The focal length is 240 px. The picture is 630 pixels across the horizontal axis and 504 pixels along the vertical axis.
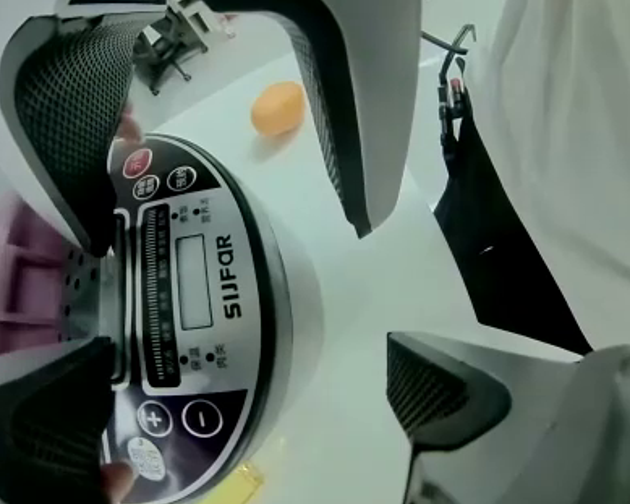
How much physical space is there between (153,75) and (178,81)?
37.8 cm

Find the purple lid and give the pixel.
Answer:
[8, 284]

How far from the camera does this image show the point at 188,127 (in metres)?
0.39

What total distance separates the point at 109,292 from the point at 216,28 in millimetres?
2585

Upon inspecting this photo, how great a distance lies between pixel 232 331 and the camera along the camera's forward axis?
3.51 inches

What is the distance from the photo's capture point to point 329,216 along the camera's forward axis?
30.6 cm

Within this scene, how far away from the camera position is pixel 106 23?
0.05 m

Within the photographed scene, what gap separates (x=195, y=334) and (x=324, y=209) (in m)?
0.25

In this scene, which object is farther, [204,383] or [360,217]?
[360,217]

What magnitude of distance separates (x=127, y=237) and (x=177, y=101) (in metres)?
2.13

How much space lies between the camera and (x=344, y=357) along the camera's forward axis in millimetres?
271

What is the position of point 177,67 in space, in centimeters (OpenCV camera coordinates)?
(-108.4, -157.3, 147.5)

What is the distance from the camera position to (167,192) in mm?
101

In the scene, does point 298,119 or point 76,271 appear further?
point 298,119

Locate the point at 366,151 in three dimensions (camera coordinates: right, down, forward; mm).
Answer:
(19, -33, 81)

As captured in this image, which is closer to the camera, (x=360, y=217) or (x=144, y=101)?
(x=360, y=217)

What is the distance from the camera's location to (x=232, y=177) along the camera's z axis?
11.2cm

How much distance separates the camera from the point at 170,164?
0.352 feet
